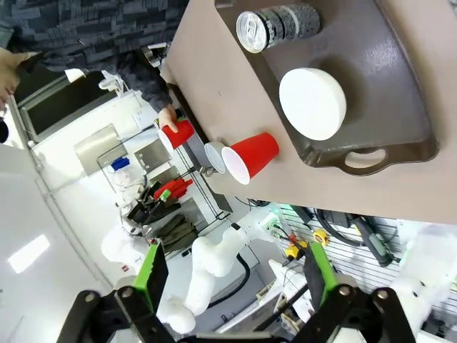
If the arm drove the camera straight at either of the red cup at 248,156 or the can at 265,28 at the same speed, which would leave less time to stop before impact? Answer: the can
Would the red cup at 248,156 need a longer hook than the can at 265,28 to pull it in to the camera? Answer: yes
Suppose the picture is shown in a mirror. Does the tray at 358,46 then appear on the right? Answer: no
